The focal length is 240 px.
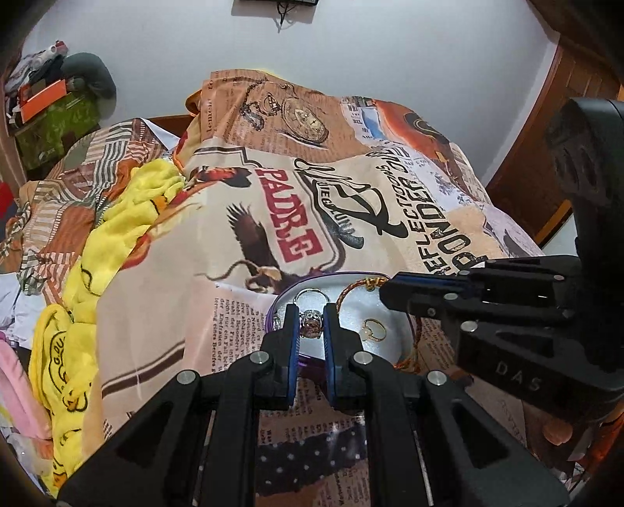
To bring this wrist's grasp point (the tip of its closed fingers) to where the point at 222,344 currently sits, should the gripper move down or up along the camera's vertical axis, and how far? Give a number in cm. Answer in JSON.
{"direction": "down", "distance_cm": 2.5}

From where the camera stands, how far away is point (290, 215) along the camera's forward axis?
231 millimetres

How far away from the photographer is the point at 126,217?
0.238m

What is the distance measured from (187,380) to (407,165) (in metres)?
0.431

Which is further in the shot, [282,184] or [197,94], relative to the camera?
[197,94]

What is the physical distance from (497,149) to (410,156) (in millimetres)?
2060

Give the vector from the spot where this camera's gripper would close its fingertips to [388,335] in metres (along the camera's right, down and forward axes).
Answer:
(0.054, 0.025, 0.026)

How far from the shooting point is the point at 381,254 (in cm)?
22.9

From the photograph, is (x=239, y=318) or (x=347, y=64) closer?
(x=239, y=318)

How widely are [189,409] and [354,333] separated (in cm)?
7.1

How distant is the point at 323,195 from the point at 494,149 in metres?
2.286

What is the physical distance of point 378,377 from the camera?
0.068m

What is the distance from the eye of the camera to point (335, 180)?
319 mm

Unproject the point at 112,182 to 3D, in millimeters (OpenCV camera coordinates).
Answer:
(-584, -203, 496)

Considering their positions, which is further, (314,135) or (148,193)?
(314,135)

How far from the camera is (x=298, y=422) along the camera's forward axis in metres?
0.122

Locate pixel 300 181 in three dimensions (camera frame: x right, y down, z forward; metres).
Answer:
(-0.014, -0.080, 0.268)

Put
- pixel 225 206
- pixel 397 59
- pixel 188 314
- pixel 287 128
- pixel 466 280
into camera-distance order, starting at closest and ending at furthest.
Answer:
pixel 466 280
pixel 188 314
pixel 225 206
pixel 287 128
pixel 397 59

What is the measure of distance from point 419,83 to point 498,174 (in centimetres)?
121.2

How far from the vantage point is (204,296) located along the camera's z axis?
0.150m

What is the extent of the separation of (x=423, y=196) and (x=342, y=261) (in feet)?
0.604

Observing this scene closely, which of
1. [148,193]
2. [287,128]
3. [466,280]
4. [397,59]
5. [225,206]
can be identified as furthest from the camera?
[397,59]

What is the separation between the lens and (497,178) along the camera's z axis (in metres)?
1.662

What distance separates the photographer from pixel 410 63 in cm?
102.5

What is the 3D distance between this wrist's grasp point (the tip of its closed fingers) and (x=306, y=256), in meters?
0.087

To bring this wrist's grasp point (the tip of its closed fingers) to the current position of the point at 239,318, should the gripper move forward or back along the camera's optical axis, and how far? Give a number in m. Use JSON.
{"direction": "forward", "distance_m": 0.023}

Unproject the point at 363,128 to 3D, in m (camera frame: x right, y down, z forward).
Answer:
(0.144, -0.352, 0.608)
